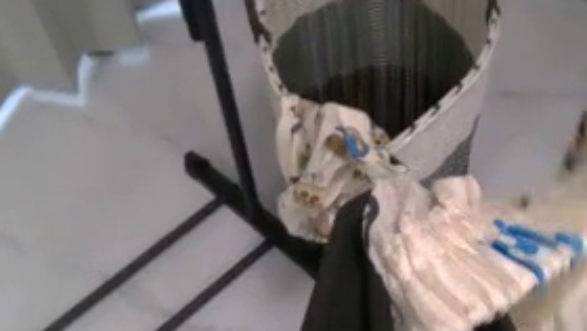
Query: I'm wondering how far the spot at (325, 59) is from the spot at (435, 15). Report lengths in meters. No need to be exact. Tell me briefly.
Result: Roughly 0.2 m.
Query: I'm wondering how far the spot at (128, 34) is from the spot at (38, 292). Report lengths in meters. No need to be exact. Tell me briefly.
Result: Roughly 0.6 m.
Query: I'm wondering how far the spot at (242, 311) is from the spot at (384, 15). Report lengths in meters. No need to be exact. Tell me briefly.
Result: Roughly 0.6 m.
